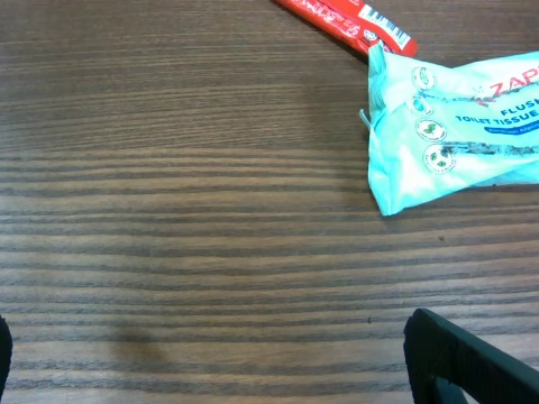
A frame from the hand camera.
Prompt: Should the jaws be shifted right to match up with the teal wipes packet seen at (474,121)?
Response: Yes.

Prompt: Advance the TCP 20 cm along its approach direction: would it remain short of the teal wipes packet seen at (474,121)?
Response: No.

